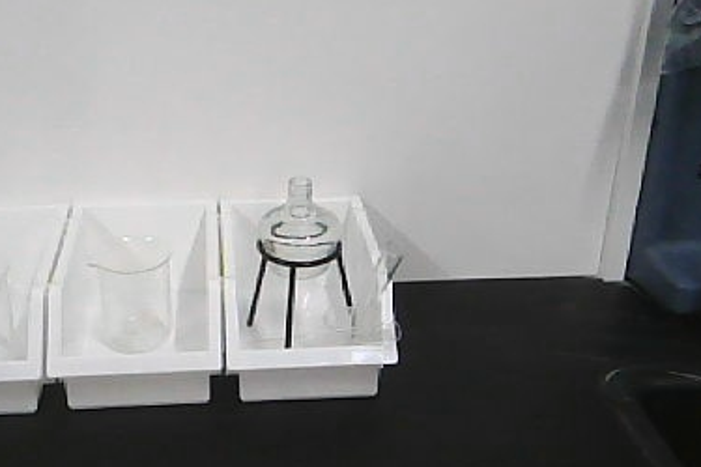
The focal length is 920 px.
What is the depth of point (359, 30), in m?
0.94
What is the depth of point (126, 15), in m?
0.92
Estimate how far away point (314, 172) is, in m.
1.00
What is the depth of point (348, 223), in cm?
100.2
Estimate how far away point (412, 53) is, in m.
0.95
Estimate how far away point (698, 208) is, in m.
1.03
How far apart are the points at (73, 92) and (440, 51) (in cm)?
37.9
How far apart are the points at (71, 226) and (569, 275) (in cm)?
57.2
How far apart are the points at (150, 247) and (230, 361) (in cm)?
22.7
